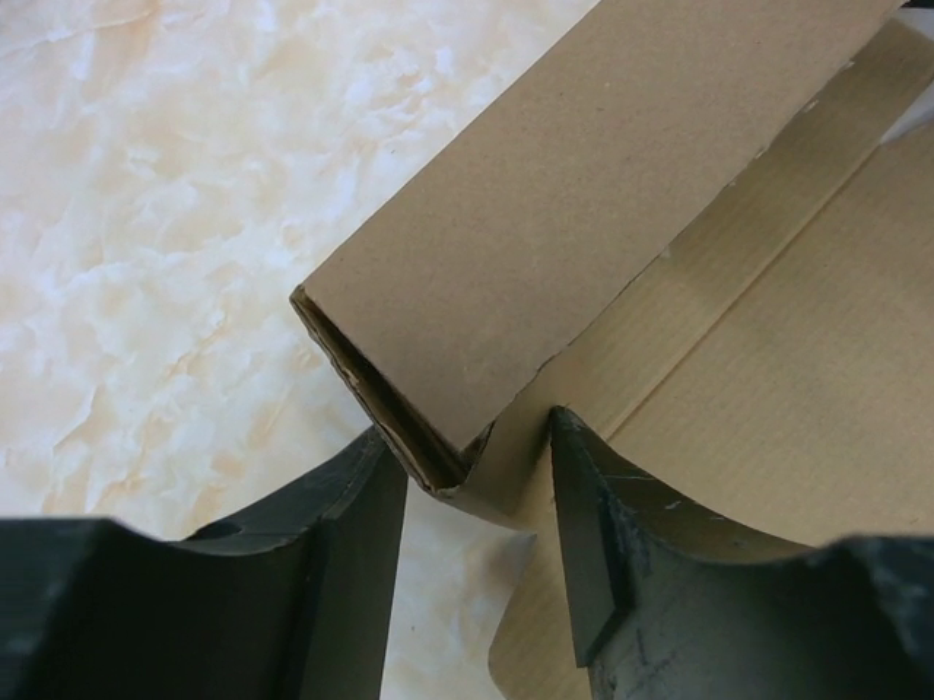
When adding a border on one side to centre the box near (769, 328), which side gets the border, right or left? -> right
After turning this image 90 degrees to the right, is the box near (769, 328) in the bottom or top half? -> bottom
